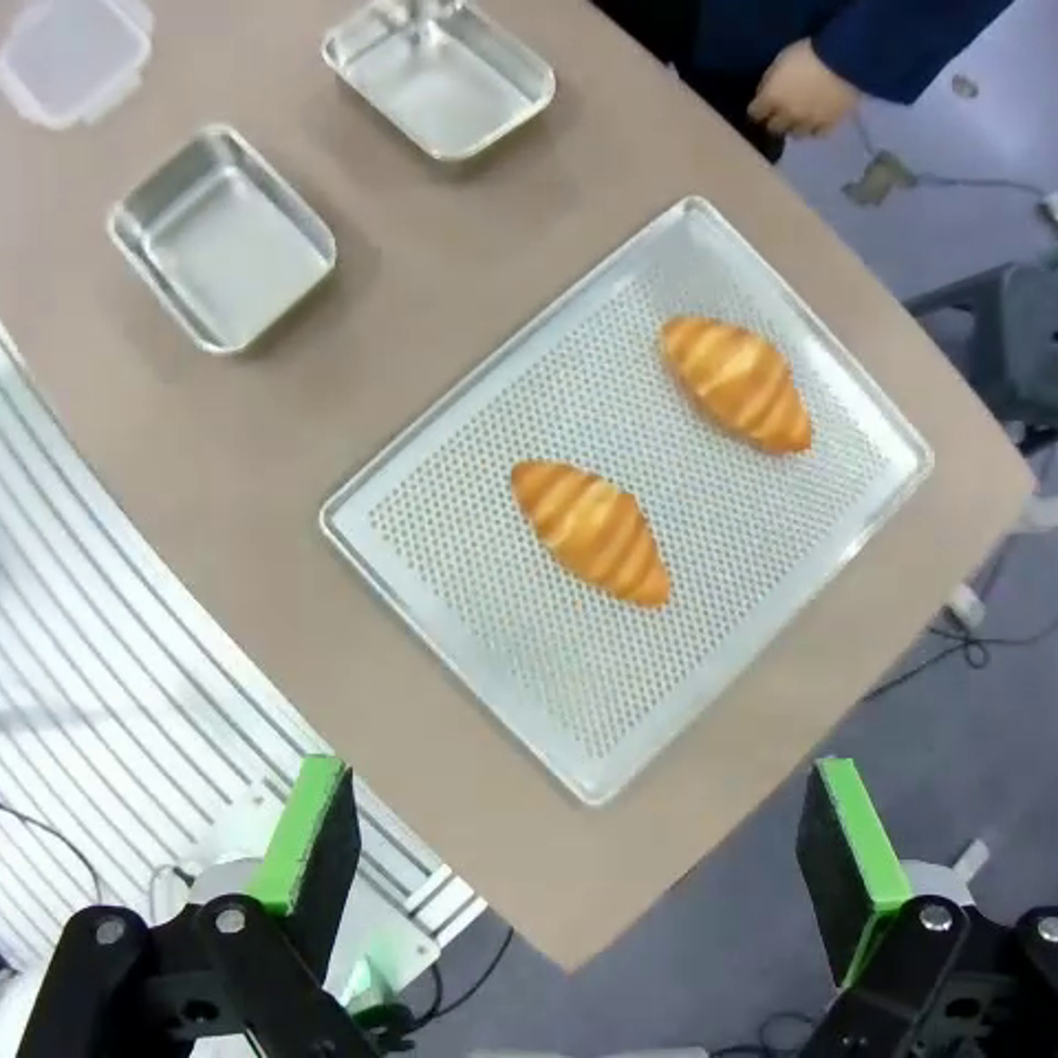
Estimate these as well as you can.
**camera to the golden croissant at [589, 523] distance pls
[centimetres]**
It's roughly 55.7 centimetres from the lens.

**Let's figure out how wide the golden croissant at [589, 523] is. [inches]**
I'd say 2.6 inches.

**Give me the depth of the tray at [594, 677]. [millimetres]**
Its depth is about 598 millimetres.

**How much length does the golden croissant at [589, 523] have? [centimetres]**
I'd put the golden croissant at [589, 523] at 13.1 centimetres.

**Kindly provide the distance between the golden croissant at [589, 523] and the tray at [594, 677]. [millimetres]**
I'd say 122 millimetres.

